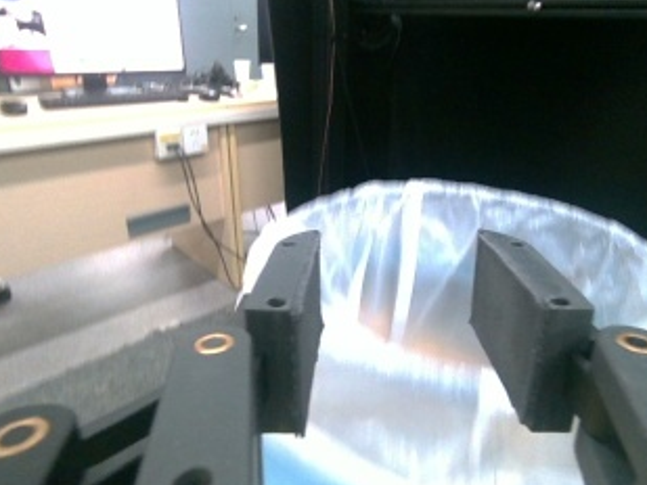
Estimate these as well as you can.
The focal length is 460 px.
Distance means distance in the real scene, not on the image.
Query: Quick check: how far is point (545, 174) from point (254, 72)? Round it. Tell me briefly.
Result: Roughly 1.3 metres.
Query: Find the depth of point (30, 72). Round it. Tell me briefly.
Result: Roughly 1.5 metres from the viewpoint.
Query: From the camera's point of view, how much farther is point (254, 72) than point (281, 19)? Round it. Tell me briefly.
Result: 0.7 metres behind.
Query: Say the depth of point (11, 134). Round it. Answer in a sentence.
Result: I'd say 1.2 metres.
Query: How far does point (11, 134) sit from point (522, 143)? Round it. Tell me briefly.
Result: Just about 1.3 metres.
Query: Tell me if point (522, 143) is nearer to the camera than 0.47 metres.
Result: No
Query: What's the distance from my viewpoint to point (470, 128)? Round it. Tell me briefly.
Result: Roughly 1.2 metres from the viewpoint.
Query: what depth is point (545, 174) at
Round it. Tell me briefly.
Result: About 1.1 metres from the camera.
